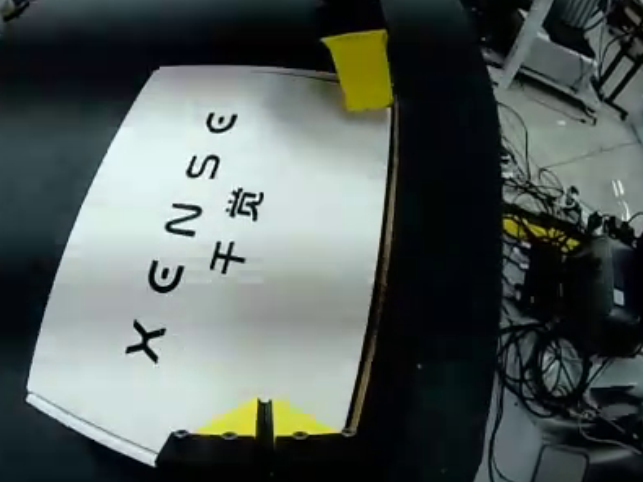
**Question:** What's the z-distance of the box lid near (233, 253) from the camera?
**Answer:** approximately 125 mm

**Question:** Could you estimate how far the point at (549, 223) is from the camera?
**Answer:** approximately 1031 mm

**Question:** Work out how far the point at (492, 160) is from the camera's viewpoint.
**Answer:** approximately 205 mm

**Question:** Checking: how far is the point at (526, 259) from my camera right now?
**Answer:** approximately 892 mm

**Question:** Depth estimate for the point at (78, 406), please.
**Answer:** approximately 103 mm

**Question:** Please tell me whether the point at (34, 287) or the point at (194, 272) is farther from the camera.
**Answer:** the point at (34, 287)

